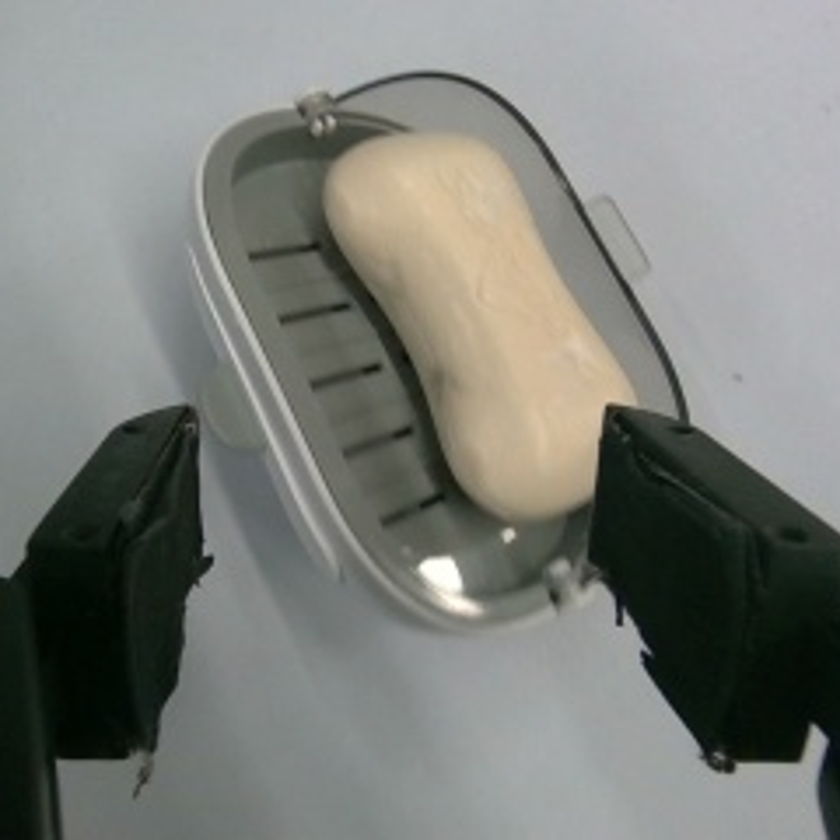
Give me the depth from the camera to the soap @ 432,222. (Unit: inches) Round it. about 6 inches
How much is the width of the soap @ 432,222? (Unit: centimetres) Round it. about 4 centimetres
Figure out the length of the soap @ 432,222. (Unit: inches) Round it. about 4 inches
